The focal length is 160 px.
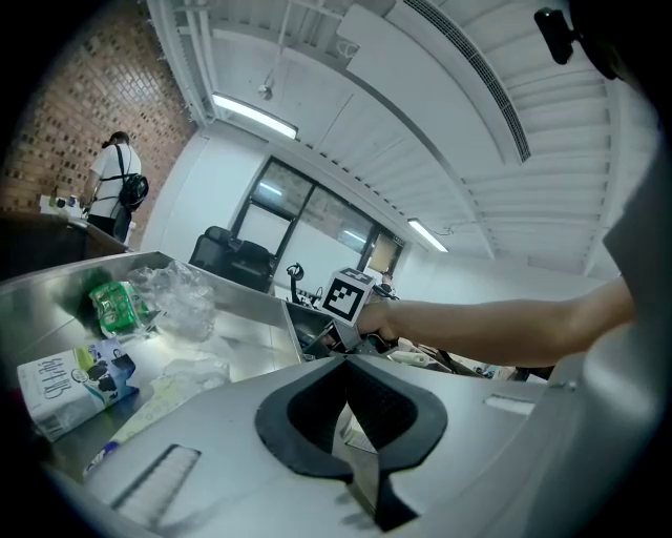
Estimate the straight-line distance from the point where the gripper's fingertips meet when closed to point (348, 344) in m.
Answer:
0.139

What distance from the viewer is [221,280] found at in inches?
11.85

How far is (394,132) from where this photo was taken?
1.387 metres

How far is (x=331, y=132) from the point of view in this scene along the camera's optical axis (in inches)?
68.75

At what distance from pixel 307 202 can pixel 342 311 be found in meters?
2.881

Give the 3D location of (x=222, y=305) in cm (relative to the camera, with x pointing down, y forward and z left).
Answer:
(8.2, 30.5, 25.9)

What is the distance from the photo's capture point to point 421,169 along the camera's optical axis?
171.9 cm

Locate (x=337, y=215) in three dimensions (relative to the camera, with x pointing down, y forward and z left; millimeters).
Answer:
(-1037, 3002, 2)

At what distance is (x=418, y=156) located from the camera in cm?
153.9

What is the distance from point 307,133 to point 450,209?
2498 mm

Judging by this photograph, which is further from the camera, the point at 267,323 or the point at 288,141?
the point at 288,141

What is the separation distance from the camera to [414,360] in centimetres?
26.5

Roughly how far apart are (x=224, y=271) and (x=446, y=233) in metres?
3.590

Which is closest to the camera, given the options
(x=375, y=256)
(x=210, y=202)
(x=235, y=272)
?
(x=235, y=272)

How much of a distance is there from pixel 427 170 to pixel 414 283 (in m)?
2.632

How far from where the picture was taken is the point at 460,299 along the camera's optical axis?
9.088ft

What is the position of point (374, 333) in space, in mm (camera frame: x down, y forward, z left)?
(110, 255, -62)

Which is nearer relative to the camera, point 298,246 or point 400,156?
point 400,156

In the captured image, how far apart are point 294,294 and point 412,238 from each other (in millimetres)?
3008

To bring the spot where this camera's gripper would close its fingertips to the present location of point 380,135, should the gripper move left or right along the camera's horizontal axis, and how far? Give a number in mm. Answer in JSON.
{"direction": "right", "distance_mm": 495}

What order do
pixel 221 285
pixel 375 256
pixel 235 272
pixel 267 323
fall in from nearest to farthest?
1. pixel 221 285
2. pixel 267 323
3. pixel 235 272
4. pixel 375 256

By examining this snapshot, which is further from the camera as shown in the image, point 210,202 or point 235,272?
point 210,202

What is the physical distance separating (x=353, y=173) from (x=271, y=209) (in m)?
1.545

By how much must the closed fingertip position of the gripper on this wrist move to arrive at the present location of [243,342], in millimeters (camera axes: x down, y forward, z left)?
(86, 150, 188)

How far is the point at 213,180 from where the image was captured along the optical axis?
72.56 inches

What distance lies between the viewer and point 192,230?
184.4 centimetres

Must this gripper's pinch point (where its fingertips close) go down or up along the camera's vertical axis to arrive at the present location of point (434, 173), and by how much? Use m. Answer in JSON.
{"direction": "up", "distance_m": 1.277}
